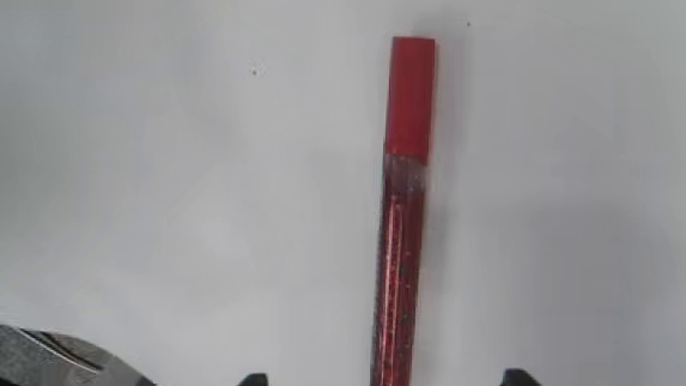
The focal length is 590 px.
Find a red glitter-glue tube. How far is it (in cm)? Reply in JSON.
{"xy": [413, 54], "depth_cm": 16.2}
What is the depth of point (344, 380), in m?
0.218
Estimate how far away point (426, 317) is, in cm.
20.2
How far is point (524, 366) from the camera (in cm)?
20.1
